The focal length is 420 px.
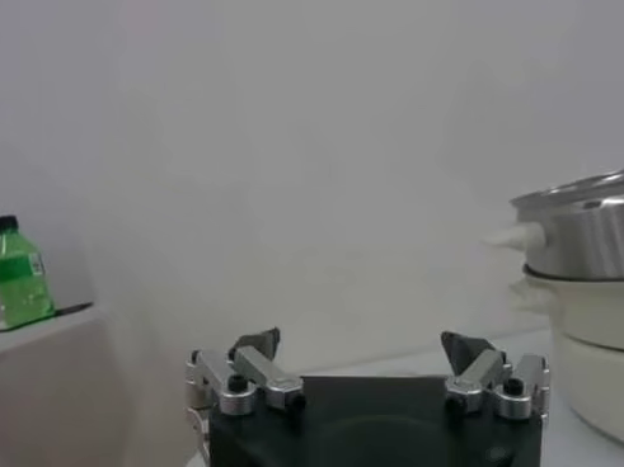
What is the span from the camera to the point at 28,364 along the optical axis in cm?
90.2

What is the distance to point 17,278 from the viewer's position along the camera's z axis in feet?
2.128

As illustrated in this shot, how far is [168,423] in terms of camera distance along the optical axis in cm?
83.4

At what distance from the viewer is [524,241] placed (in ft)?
1.196

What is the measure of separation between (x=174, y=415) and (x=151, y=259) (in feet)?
1.009

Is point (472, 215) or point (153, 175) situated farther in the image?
point (153, 175)

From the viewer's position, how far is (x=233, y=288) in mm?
766

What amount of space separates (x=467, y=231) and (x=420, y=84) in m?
0.248

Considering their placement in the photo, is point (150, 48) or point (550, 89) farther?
point (150, 48)

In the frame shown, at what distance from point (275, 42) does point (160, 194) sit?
0.336 meters

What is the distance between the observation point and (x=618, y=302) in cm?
30.2

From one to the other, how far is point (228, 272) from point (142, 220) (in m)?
0.188

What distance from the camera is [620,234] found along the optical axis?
29.1 cm

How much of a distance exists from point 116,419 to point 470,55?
0.940m

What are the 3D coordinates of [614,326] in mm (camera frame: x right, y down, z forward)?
(241, 74, 310)

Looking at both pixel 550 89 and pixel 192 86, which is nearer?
pixel 550 89

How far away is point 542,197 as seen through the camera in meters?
0.355

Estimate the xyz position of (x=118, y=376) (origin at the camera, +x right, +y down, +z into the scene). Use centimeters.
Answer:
(-37.7, 28.0, 84.9)

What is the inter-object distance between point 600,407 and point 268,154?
0.580 meters

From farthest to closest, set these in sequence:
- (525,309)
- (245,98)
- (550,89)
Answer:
(245,98) > (550,89) > (525,309)

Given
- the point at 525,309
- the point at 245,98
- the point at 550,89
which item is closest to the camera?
the point at 525,309

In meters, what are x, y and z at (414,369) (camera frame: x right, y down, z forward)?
(0.154, 0.204, 0.612)

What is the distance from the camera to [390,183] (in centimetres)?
68.0
